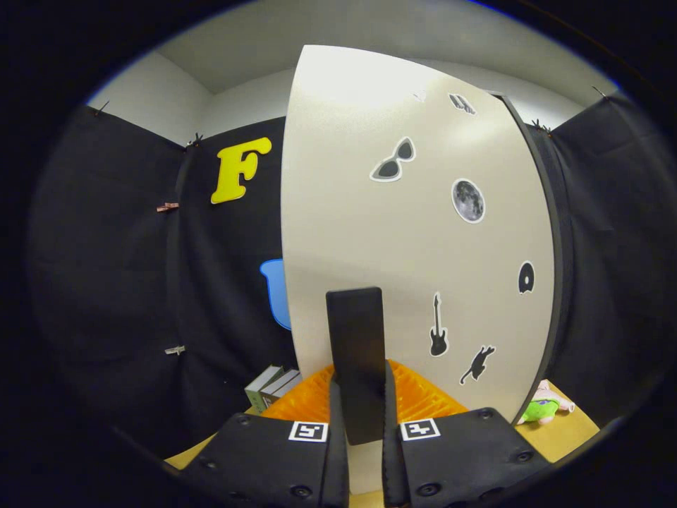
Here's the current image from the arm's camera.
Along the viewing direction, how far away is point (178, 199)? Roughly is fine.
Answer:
around 0.89 m
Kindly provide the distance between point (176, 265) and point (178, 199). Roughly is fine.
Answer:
around 0.36 m
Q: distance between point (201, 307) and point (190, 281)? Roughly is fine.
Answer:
around 0.13 m
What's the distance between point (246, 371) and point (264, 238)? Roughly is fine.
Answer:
around 0.65 m
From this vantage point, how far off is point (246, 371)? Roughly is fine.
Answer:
around 0.81 m
